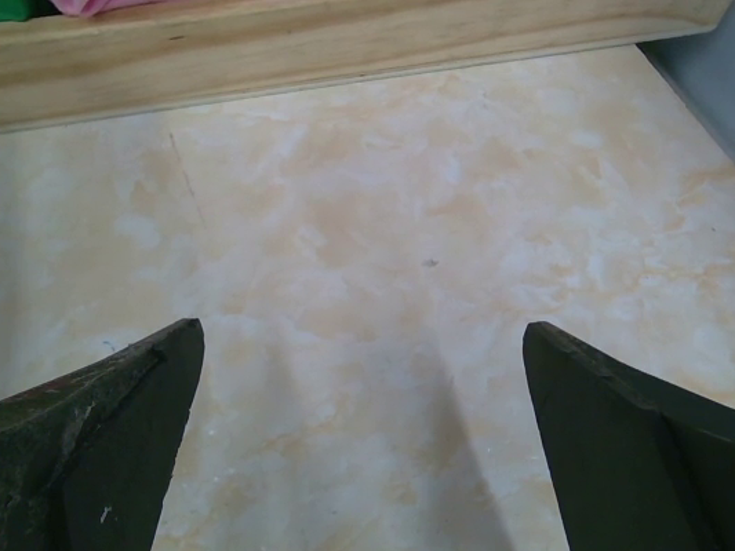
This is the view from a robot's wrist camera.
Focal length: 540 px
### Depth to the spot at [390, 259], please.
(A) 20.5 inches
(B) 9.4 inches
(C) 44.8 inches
(B) 9.4 inches

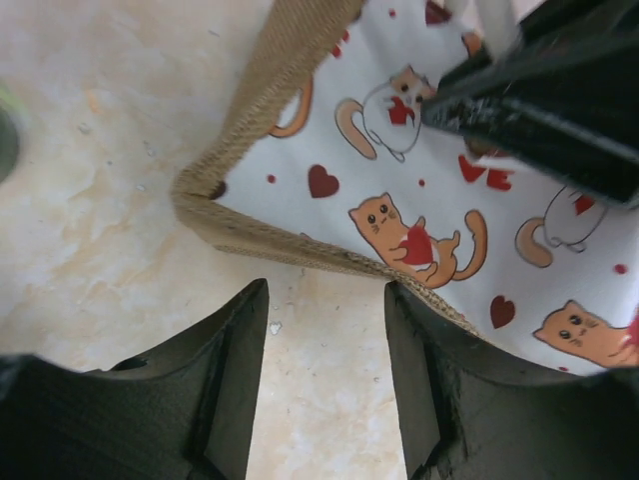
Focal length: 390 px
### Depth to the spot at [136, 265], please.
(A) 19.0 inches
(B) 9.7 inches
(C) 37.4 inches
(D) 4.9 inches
(B) 9.7 inches

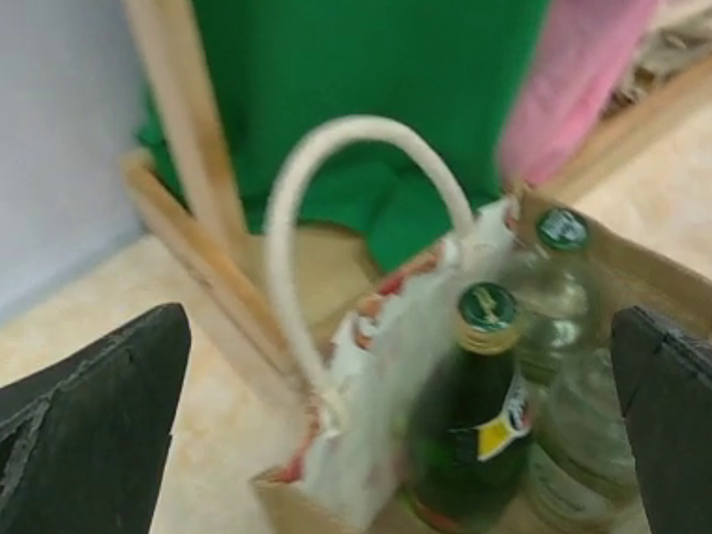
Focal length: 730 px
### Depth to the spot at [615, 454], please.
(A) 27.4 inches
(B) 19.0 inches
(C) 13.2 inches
(C) 13.2 inches

